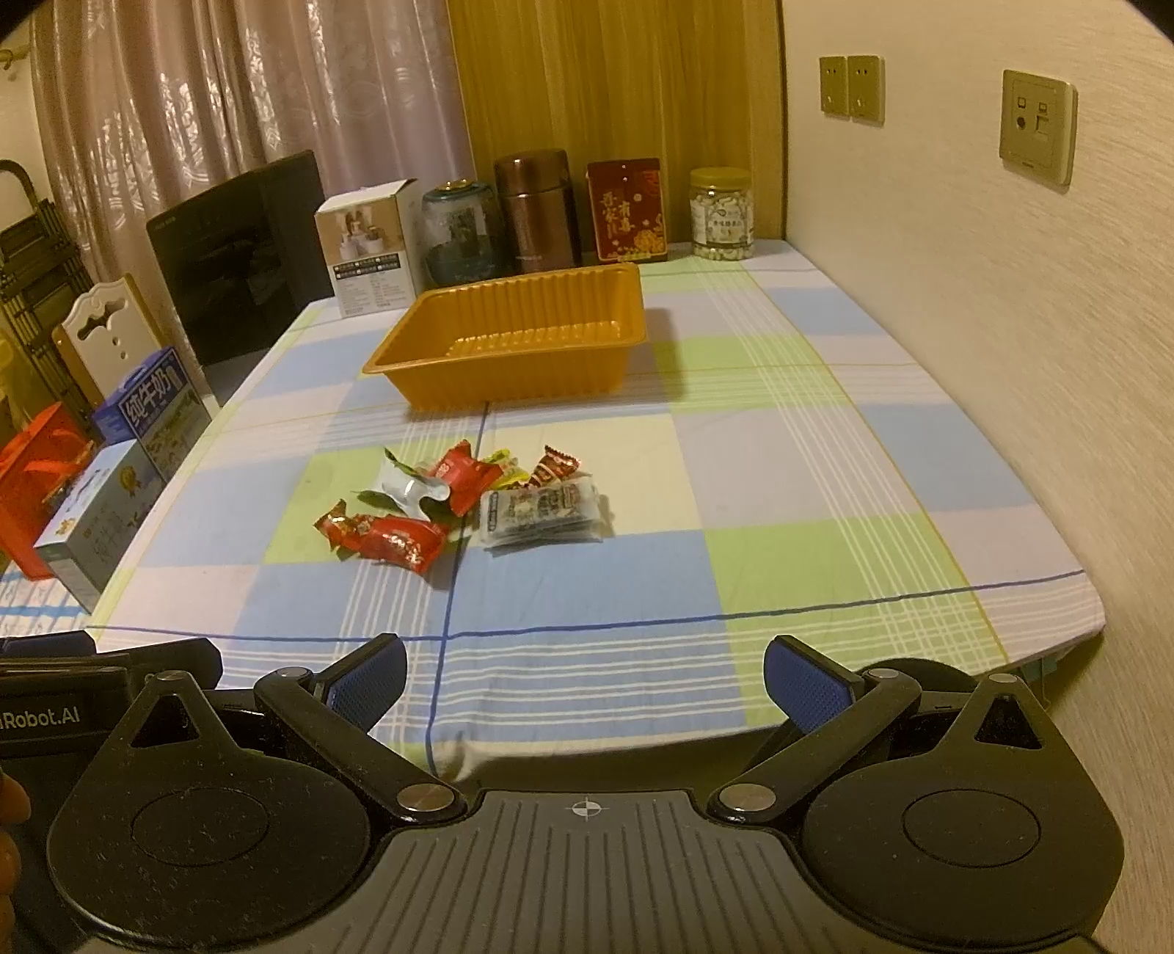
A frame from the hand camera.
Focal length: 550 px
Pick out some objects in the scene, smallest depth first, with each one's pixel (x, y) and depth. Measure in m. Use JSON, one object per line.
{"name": "red candy wrapper", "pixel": [409, 544], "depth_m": 0.363}
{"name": "clear plastic snack packet", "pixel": [527, 514], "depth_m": 0.377}
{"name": "red candy wrapper", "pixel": [467, 478], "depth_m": 0.396}
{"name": "red candy wrapper", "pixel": [554, 465], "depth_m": 0.421}
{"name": "orange plastic basket", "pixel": [568, 332], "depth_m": 0.628}
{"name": "white cardboard box", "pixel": [371, 238], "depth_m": 0.686}
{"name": "brown metal canister", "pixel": [535, 190], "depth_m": 0.690}
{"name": "plastic jar yellow lid", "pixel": [717, 177], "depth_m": 0.691}
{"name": "red gift box", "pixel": [625, 197], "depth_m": 0.706}
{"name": "glass jar", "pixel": [721, 203], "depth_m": 0.706}
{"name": "glass jar", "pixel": [464, 226], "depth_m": 0.711}
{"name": "blue milk carton box", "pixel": [157, 406], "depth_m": 0.828}
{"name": "black monitor", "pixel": [239, 259], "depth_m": 0.843}

